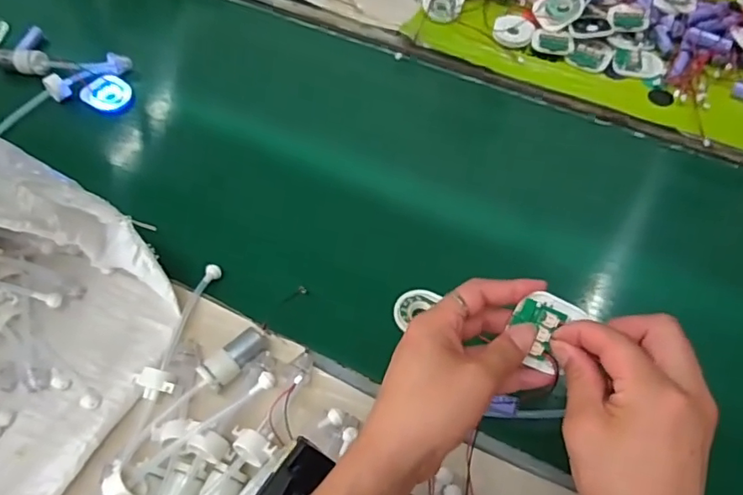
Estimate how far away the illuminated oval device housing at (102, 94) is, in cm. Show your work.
Edges: (78, 94), (133, 94)
Real size ~ 6.4 cm
Apparent size = 133 - 78 = 55 px
Focal length ~ 550 px
Depth = focal length * real size / apparent size = 550 * 6.4 / 55 = 64.0 cm
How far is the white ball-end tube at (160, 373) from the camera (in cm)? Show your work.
Edges: (222, 273), (142, 398)
Real size ~ 12.8 cm
Apparent size = sqrt((222 - 142)**2 + (398 - 273)**2) = 148 px
Depth = focal length * real size / apparent size = 550 * 12.8 / 148 = 47.6 cm
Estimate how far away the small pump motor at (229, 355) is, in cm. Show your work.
Edges: (202, 382), (265, 334)
Real size ~ 6.6 cm
Apparent size = sqrt((265 - 202)**2 + (382 - 334)**2) = 79 px
Depth = focal length * real size / apparent size = 550 * 6.6 / 79 = 45.9 cm
